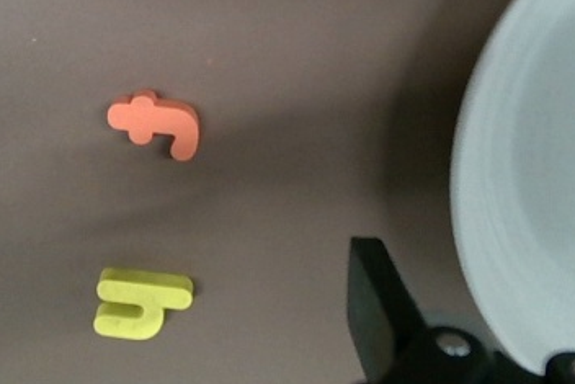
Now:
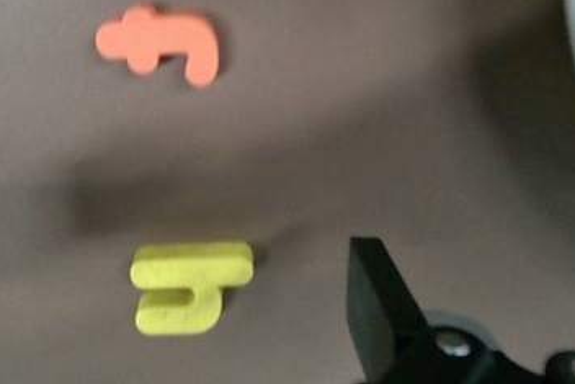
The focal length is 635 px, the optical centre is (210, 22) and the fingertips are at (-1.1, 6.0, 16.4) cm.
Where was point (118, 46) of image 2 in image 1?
[124, 122]
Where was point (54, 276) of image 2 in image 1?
[35, 281]
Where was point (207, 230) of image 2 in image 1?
[161, 264]
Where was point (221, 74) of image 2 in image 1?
[197, 154]
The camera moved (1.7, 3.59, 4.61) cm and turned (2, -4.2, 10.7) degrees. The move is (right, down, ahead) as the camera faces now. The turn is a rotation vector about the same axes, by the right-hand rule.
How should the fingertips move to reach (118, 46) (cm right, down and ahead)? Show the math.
Same point in image 1: (124, 122)
Lens distortion: small
Without the rotation = (124, 122) rotated by (-2, 4.2, -10.7) degrees = (192, 154)
Shift in y = 154 - 46 = 108 px
Pixels from centre = 154 - 22 = 132 px
Depth = (focal length * move down - pixels from centre * move ahead) / shift = (635 * 3.59 - 132 * 4.61) / 108 = (2279.65 - 608.52) / 108 = 1671.13 / 108 = 15.5 cm
Right of the camera = (x - centre x) * depth / focal length = (118 - 210) * 15.5 / 635 = -2.2 cm
Down from the camera = (y - centre y) * depth / focal length = (46 - 22) * 15.5 / 635 = 0.6 cm
From the fingertips = (right, down, depth) - fingertips = (-2.2, 0.6, 15.5) - (-1.1, 6.0, 16.4) = (-1.1, -5.4, -0.9) cm
Is that point where the fingertips would close? no
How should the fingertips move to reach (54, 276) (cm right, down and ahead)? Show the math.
Same point in image 1: (35, 281)
Lens distortion: small
Without the rotation = (35, 281) rotated by (-2, 4.2, -10.7) degrees = (134, 327)
Shift in x = 134 - 54 = 80 px
Pixels from centre = 134 - 210 = -76 px
Depth = (focal length * move right - pixels from centre * move ahead) / shift = (635 * 1.7 - (-76) * 4.61) / 80 = (1079.5 - (-350.36)) / 80 = 1429.86 / 80 = 17.9 cm
Right of the camera = (x - centre x) * depth / focal length = (54 - 210) * 17.9 / 635 = -4.4 cm
Down from the camera = (y - centre y) * depth / focal length = (276 - 22) * 17.9 / 635 = 7.2 cm
From the fingertips = (right, down, depth) - fingertips = (-4.4, 7.2, 17.9) - (-1.1, 6.0, 16.4) = (-3.3, 1.2, 1.5) cm
Is that point where the fingertips would close? maybe
